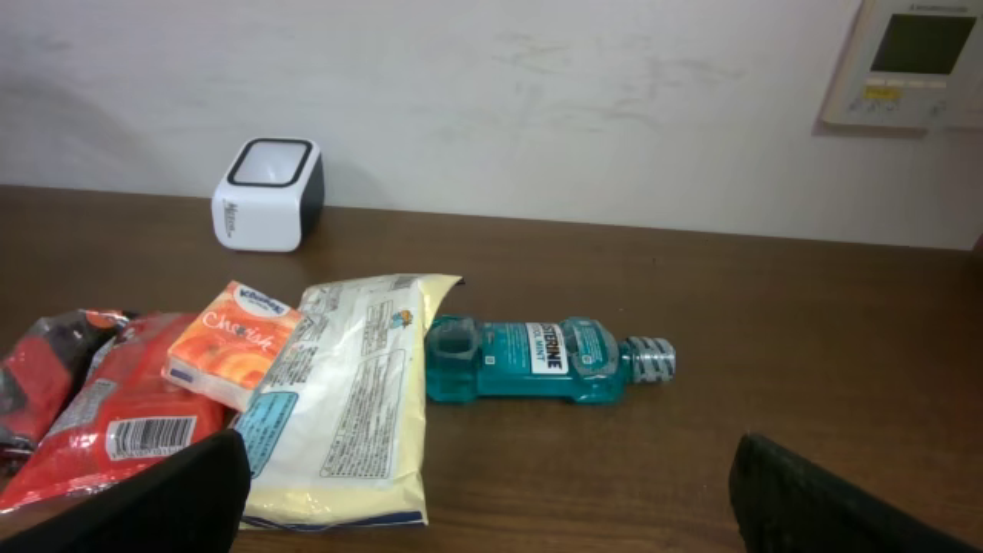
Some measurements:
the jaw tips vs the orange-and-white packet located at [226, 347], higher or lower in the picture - lower
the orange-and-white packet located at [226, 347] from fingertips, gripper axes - 164 mm to the left, then 99 mm down, then 189 mm forward
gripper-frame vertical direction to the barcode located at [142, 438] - down
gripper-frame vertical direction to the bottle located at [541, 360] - down
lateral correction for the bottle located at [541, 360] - 35 mm to the right
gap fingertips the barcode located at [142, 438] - 255 mm
